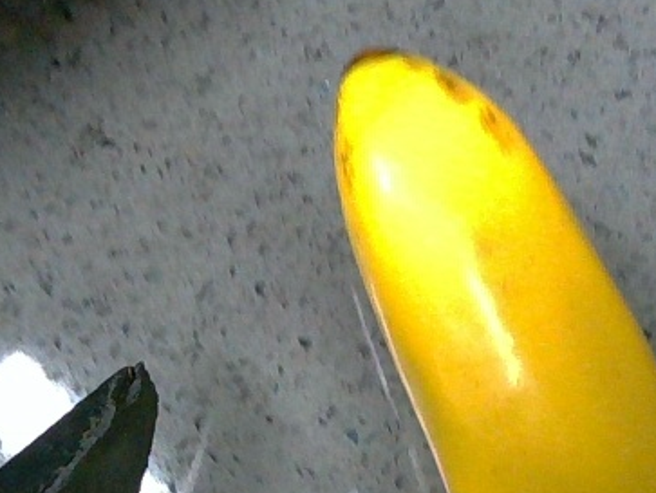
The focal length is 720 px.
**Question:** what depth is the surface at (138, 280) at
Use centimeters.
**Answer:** Close to 13.9 cm.

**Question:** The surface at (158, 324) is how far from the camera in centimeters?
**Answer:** The surface at (158, 324) sits about 13.7 cm away.

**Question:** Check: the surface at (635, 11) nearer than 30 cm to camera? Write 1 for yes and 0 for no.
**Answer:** 1

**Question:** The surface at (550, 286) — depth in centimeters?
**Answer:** Somewhere near 9.7 cm.

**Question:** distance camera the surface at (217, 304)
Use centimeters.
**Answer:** I'd say 13.7 cm.

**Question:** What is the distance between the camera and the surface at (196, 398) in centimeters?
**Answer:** About 13.3 cm from the camera.

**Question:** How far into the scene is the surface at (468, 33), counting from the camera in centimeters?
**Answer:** I'd estimate 15.4 cm.

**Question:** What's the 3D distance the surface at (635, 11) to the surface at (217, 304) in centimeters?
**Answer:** 11.0 cm

